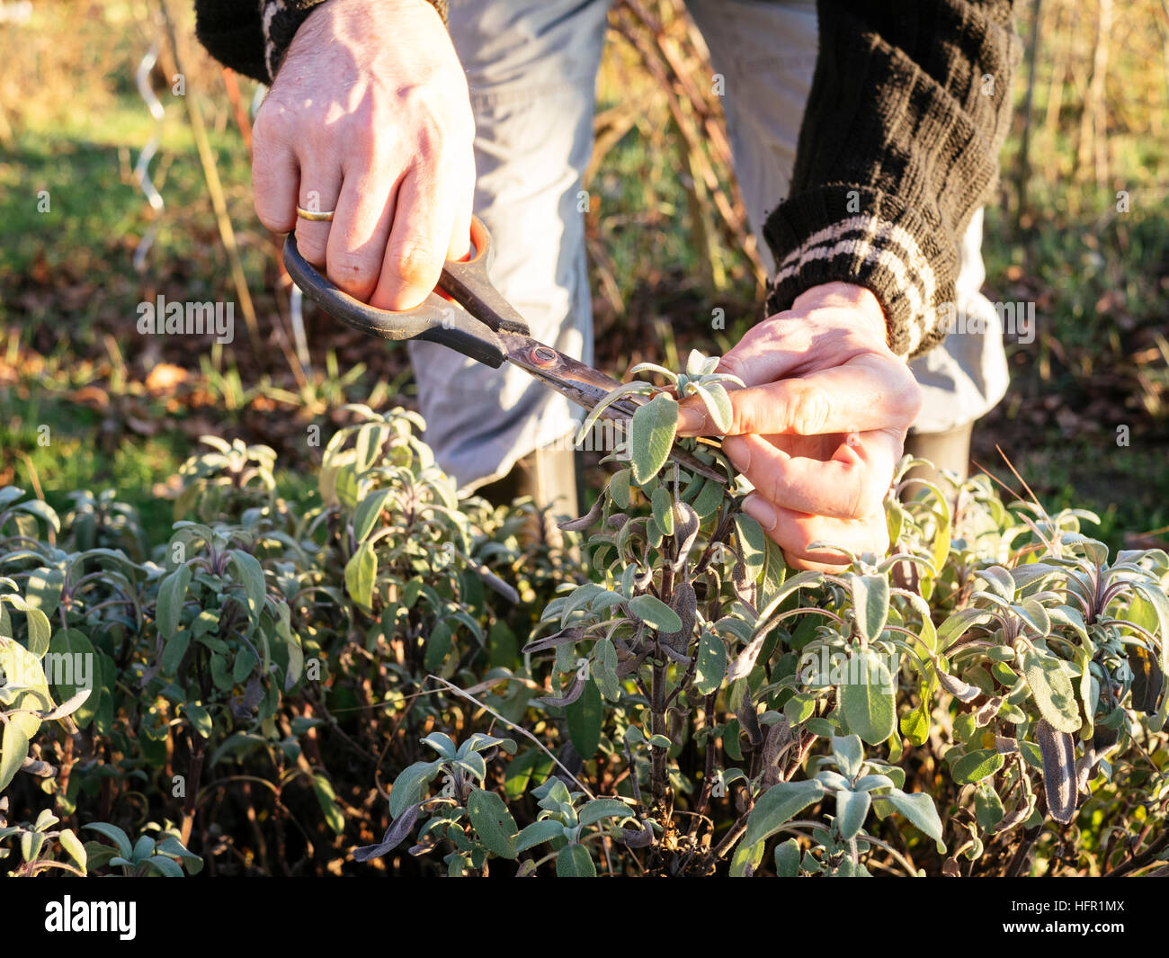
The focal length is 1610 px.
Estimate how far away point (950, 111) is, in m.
0.736
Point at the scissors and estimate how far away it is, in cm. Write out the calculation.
Location: (477, 332)
Endpoints: (284, 245), (726, 479)
Size in pixels = sqrt((726 - 284)^2 + (479 - 245)^2) = 500 px
Real size ≈ 19.6 cm
Distance = focal length * real size / size in pixels = 1610 * 19.6 / 500 = 63.1 cm
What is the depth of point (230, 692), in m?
0.669
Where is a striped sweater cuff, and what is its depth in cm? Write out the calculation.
Location: (864, 256)
Endpoints: (772, 212), (953, 299)
Size in pixels = sqrt((953 - 772)^2 + (299 - 212)^2) = 201 px
Real size ≈ 8.7 cm
Distance = focal length * real size / size in pixels = 1610 * 8.7 / 201 = 69.7 cm
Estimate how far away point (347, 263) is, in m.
0.619
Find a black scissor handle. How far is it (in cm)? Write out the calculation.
Location: (420, 317)
Endpoints: (289, 275), (525, 326)
Size in pixels = sqrt((525 - 289)^2 + (326 - 275)^2) = 241 px
Real size ≈ 9.4 cm
Distance = focal length * real size / size in pixels = 1610 * 9.4 / 241 = 62.8 cm
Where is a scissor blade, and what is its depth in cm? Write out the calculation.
Location: (585, 389)
Endpoints: (502, 332), (726, 479)
Size in pixels = sqrt((726 - 502)^2 + (479 - 332)^2) = 268 px
Real size ≈ 10.3 cm
Distance = focal length * real size / size in pixels = 1610 * 10.3 / 268 = 61.9 cm
